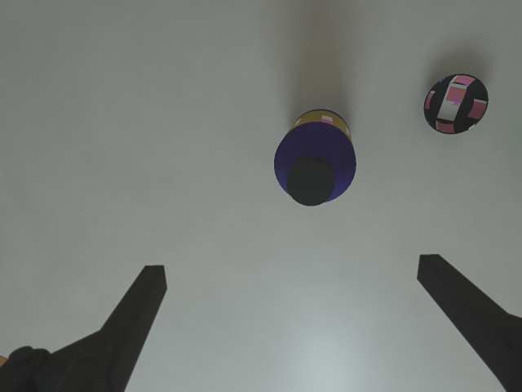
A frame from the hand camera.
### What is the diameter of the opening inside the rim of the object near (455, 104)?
4.8 cm

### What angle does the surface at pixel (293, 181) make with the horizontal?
0°

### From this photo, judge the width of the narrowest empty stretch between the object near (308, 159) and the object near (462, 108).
6.5 cm

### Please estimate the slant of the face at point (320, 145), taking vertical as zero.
31°

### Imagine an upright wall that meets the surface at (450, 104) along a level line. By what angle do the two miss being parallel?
90°

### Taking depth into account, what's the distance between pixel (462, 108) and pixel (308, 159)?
18.7 cm

